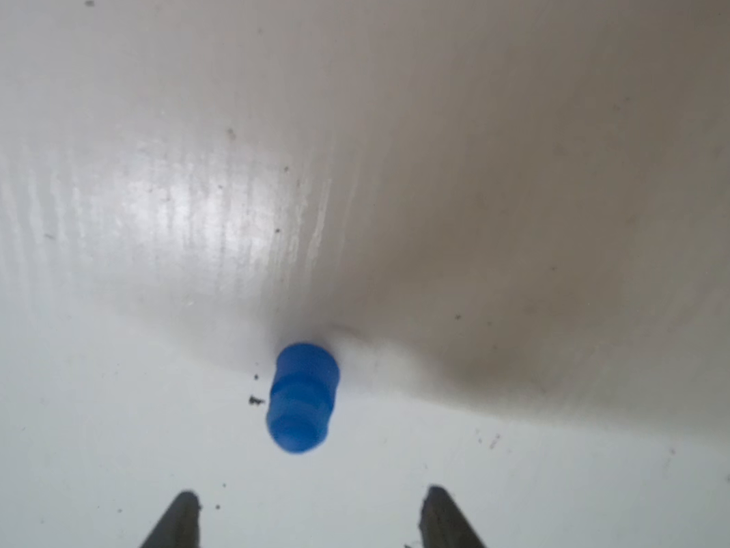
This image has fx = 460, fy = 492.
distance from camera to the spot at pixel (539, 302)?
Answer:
approximately 4.2 in
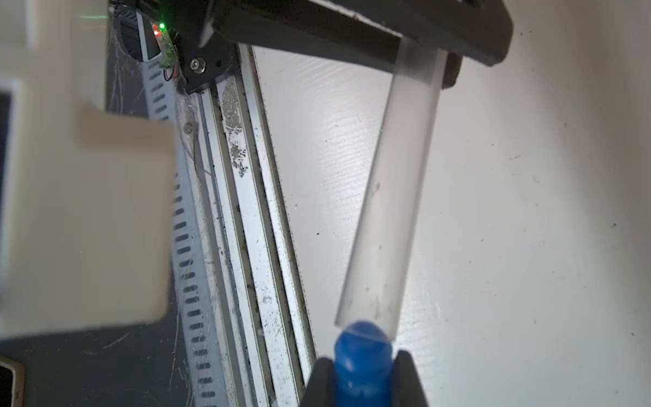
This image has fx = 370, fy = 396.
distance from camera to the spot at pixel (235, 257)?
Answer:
approximately 13.1 in
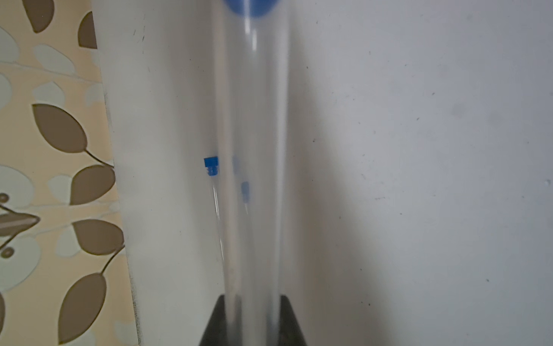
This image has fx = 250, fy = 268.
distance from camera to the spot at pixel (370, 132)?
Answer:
approximately 7.5 in
